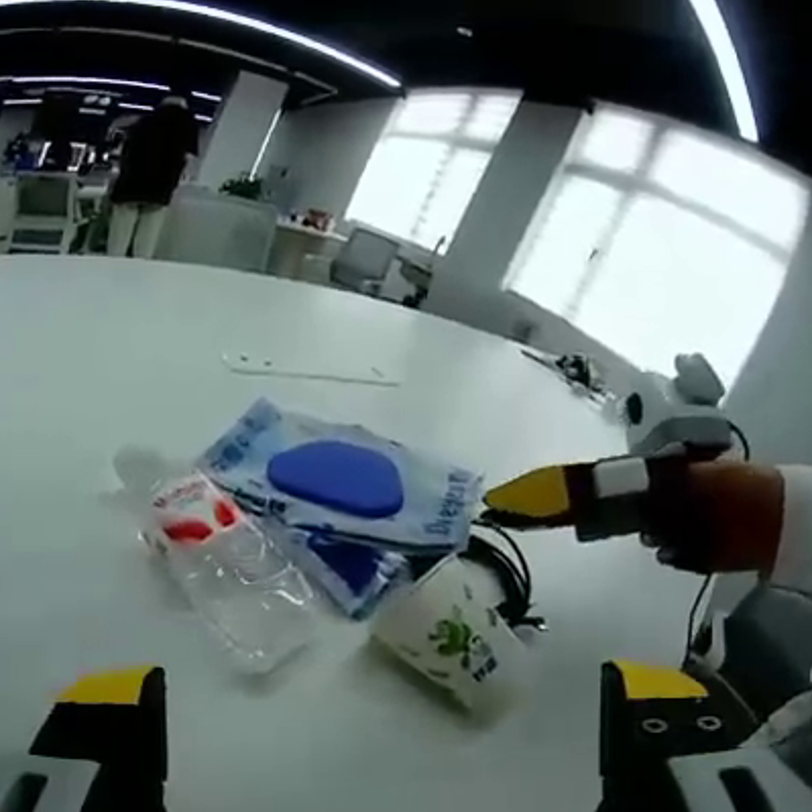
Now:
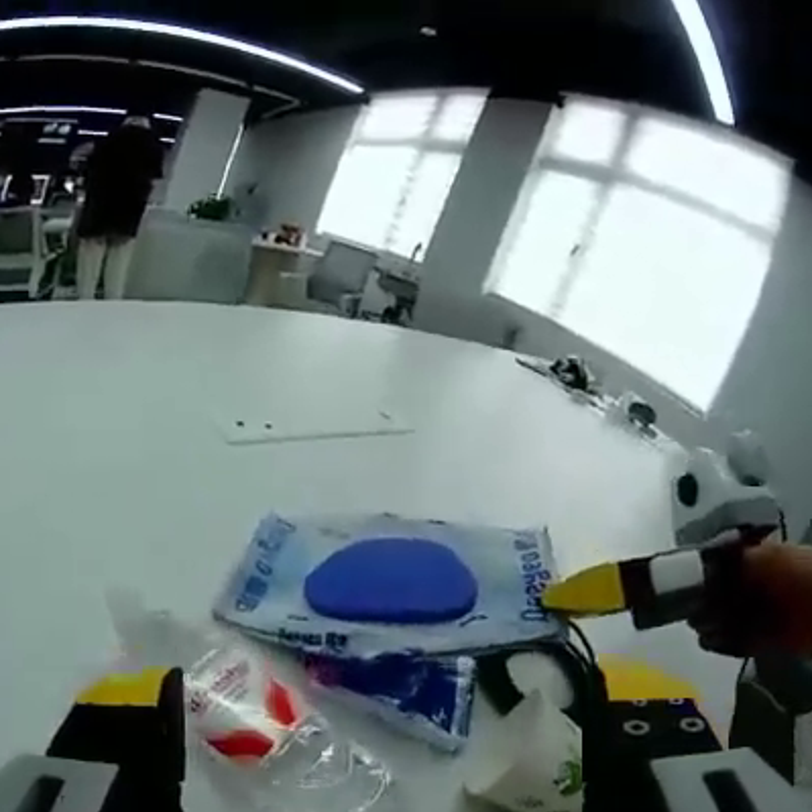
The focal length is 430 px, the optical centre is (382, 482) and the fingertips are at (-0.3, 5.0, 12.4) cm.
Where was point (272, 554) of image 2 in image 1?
[253, 433]
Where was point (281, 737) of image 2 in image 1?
[219, 532]
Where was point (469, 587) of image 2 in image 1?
[398, 496]
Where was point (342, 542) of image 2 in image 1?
[310, 438]
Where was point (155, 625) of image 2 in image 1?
[147, 463]
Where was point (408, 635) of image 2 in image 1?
[333, 517]
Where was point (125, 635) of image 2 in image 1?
[122, 475]
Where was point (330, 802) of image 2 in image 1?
[246, 609]
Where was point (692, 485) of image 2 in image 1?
[638, 404]
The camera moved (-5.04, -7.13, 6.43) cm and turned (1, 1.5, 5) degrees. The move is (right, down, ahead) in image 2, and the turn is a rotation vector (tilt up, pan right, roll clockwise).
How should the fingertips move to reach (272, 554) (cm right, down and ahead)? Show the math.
Match in image 1: (253, 433)
Lens distortion: small
With the camera's turn undone = (253, 433) rotated by (-1, -1.5, -5) degrees = (237, 452)
Shift in y = 452 − 554 = -102 px
Pixels from centre = 452 − 482 = -30 px
Depth = (focal length × move down − pixels from centre × move ahead) ÷ shift = (430 × (-7.13) − (-30) × 6.43) ÷ (-102) = (-3065.9 − (-192.9)) ÷ (-102) = -2873 ÷ (-102) = 28.2 cm
Right of the camera ≈ -7.5 cm
Down from the camera ≈ 4.9 cm
Offset = (right, down, depth) − fingertips = (-7.5, 4.9, 28.2) − (-0.3, 5.0, 12.4) = (-7.2, -0.1, 15.8) cm
Between the fingers? no
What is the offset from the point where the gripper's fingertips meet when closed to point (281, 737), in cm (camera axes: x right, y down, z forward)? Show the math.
Match in image 1: (219, 532)
Lens distortion: too large to triangulate
Depth by eye ≈ 15.7 cm
Right of the camera ≈ -4.3 cm
Down from the camera ≈ 10.9 cm
Offset = (right, down, depth) − fingertips = (-4.3, 10.9, 15.7) − (-0.3, 5.0, 12.4) = (-4.0, 5.9, 3.3) cm
Between the fingers? no
